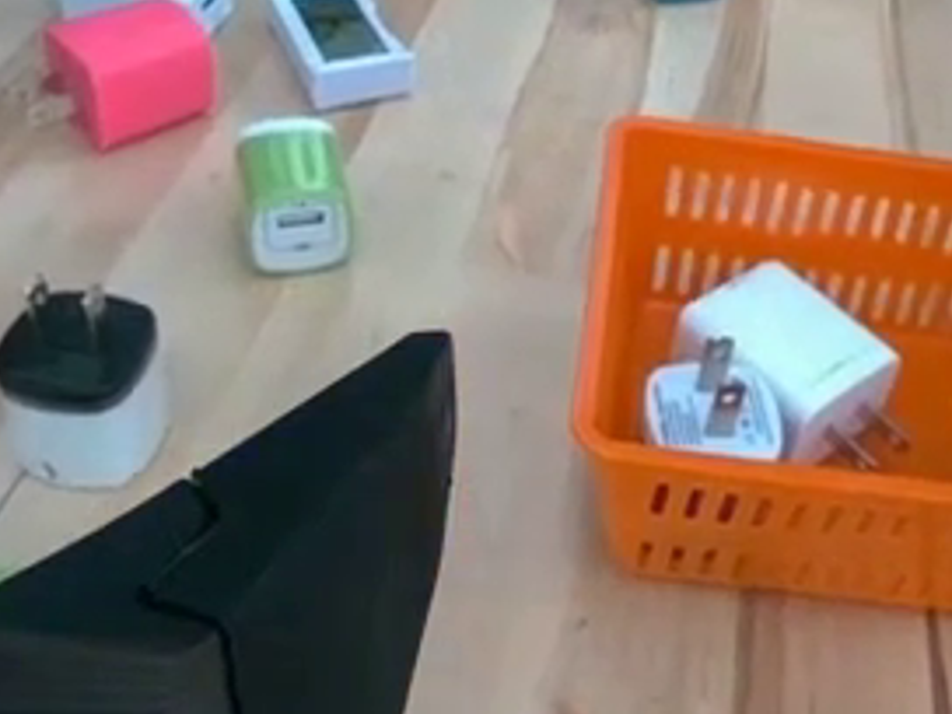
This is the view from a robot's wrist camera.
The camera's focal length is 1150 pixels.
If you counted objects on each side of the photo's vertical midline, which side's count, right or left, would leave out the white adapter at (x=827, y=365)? left
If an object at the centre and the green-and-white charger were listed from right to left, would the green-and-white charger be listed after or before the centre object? after
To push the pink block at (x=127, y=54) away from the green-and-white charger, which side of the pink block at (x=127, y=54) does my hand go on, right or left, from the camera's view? right
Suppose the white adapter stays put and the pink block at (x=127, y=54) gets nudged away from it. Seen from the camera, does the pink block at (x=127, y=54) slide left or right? left
